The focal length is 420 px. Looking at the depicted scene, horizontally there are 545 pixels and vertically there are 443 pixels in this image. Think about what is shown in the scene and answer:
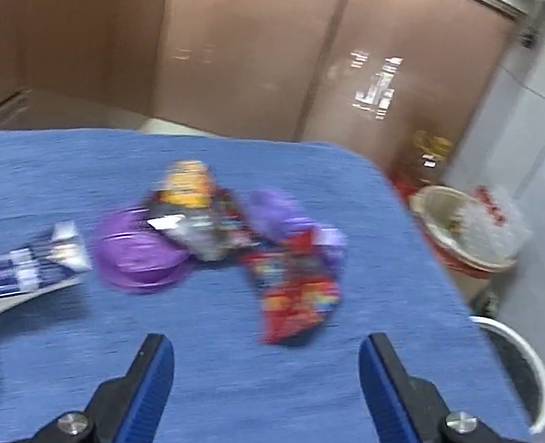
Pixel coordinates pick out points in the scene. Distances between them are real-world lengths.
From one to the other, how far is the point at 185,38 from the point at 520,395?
1.18m

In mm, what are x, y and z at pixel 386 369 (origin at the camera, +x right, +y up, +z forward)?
(28, -36, 97)

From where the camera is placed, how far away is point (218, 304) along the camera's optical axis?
31.5cm

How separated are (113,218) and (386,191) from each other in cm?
32.8

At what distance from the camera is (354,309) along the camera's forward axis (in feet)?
1.14

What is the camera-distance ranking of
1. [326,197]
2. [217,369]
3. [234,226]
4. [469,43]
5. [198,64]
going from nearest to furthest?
[217,369] → [234,226] → [326,197] → [469,43] → [198,64]

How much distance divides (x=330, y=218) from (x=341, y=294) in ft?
0.33

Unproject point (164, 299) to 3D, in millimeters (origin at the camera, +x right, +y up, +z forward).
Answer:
(-81, -58, 305)

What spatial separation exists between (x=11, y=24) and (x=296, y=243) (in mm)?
537

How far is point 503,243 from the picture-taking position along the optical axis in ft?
2.79

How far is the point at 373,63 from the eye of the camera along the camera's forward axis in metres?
1.03

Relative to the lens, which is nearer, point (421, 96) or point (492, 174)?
point (492, 174)

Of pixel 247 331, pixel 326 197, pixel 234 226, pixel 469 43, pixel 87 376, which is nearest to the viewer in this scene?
pixel 87 376

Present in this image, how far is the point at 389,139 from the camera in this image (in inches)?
45.47

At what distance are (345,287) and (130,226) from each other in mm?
192

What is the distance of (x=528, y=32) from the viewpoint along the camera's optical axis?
2.636 feet

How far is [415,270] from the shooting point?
407 mm

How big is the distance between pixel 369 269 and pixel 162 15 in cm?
95.8

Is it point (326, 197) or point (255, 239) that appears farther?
point (326, 197)

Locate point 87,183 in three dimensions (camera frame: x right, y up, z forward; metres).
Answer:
(-0.179, 0.038, 0.376)

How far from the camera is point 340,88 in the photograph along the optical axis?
1.09 m

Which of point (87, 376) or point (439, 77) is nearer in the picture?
point (87, 376)

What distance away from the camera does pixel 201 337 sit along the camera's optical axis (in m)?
0.29
